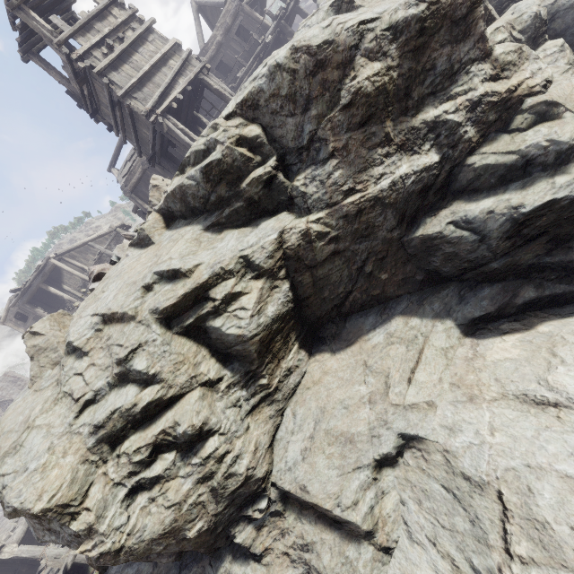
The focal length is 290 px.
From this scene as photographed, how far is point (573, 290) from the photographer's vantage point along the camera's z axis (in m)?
4.11

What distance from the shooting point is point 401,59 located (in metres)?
3.94

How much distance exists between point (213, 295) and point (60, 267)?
2800 centimetres

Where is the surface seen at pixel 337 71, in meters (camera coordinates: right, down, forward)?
(0.74, -3.13, 4.16)

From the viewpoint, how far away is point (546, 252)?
13.7 feet

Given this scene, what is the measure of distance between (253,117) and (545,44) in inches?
234

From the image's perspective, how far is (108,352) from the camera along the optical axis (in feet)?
14.9

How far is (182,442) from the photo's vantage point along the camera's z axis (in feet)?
13.8

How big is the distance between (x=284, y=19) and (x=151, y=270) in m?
20.6

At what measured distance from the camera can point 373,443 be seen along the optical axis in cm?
411

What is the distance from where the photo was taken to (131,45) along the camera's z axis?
11227 millimetres

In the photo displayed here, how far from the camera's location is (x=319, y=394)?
16.1 ft

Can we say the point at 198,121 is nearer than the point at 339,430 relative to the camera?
No

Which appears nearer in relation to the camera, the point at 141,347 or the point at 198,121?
the point at 141,347

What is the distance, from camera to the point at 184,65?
11984mm

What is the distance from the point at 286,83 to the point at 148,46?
1113 centimetres

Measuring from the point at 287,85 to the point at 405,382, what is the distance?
4908 millimetres

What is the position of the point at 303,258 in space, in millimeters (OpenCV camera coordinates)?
(278, -473, 4805)

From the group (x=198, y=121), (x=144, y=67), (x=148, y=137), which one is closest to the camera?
(x=144, y=67)

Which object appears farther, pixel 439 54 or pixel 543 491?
pixel 439 54

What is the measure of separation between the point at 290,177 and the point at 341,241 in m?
1.49

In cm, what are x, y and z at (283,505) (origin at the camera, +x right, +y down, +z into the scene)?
(-5, 347, 457)

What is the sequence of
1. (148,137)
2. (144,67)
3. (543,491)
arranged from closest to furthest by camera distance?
(543,491) → (144,67) → (148,137)
